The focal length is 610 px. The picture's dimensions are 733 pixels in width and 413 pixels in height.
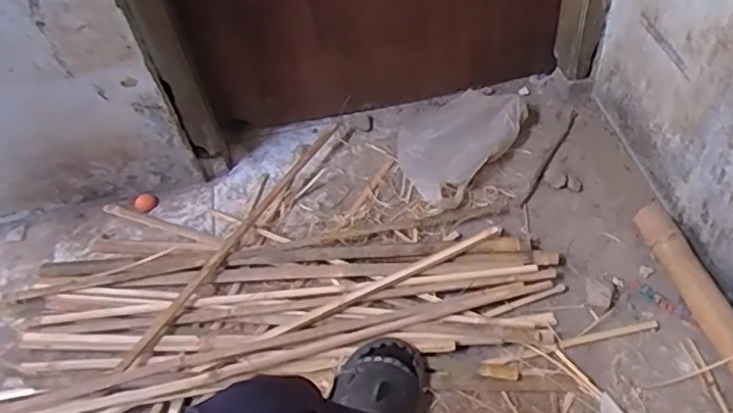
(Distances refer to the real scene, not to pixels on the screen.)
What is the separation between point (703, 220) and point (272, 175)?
0.928m

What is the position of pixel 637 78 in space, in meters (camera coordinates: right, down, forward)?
(0.581, -0.274, 1.218)

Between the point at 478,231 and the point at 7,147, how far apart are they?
3.091ft

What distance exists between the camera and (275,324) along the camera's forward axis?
1165 mm

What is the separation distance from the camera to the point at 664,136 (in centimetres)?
115.7

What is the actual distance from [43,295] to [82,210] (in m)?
0.211

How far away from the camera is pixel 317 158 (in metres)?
1.407

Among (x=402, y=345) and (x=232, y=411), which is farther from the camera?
(x=402, y=345)

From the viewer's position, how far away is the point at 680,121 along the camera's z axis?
1084 millimetres

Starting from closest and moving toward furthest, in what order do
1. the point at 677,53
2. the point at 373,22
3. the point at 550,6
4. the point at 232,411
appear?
1. the point at 232,411
2. the point at 677,53
3. the point at 373,22
4. the point at 550,6

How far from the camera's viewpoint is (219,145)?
1.413m

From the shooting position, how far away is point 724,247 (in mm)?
1047

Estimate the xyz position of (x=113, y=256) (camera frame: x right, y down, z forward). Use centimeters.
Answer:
(-50.7, 9.5, 136.9)

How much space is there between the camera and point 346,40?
1232 millimetres

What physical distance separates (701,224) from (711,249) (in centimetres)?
4.8

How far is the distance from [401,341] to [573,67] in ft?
2.526

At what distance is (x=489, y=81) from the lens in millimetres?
1488

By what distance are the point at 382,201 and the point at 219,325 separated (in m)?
0.394

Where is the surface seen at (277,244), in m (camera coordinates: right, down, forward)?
(-0.168, 0.070, 1.271)

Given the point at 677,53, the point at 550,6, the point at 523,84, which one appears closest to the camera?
the point at 677,53

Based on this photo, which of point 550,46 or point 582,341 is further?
point 550,46

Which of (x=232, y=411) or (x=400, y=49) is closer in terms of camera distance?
(x=232, y=411)

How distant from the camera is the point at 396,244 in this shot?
1229 millimetres
